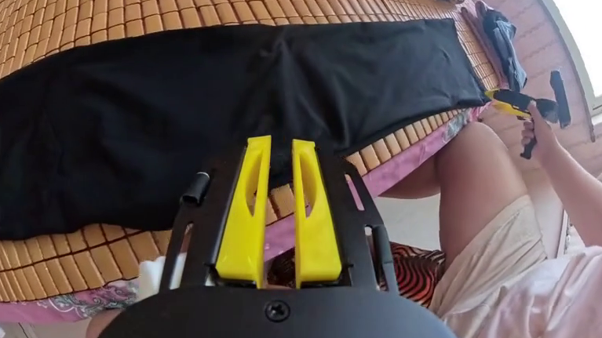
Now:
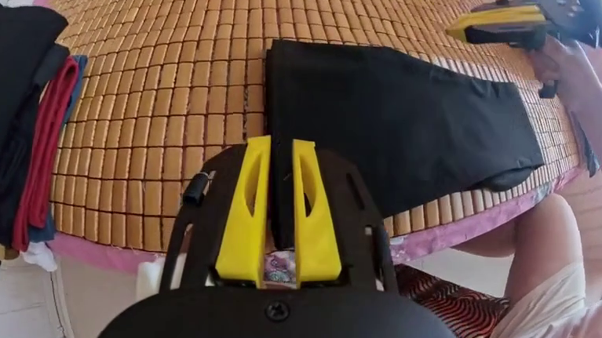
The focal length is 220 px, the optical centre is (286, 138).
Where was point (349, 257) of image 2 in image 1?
on the gripper
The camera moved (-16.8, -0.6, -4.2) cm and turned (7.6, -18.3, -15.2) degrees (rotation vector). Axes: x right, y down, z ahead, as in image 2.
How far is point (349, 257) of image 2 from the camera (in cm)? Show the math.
Match in image 1: it moves with the camera, so can't triangulate
Depth ~ 6.4 cm
